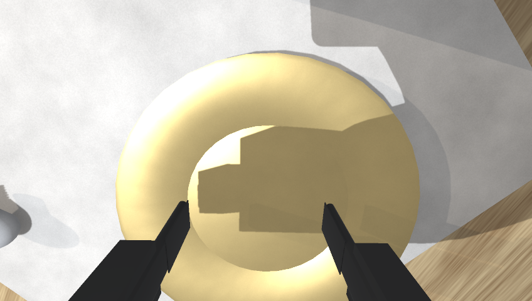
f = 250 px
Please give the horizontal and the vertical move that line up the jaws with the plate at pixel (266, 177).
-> 0.007 m to the right / 0.017 m up.
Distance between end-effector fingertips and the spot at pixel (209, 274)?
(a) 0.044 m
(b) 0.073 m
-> b
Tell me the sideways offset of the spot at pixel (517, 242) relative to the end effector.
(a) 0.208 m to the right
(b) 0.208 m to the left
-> a
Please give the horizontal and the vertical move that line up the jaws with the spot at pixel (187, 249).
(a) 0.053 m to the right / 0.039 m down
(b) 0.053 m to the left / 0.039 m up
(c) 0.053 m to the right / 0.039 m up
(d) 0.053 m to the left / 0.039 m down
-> d
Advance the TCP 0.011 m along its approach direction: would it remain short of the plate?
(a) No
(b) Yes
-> b
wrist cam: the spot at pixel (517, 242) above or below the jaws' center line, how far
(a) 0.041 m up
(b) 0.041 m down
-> b
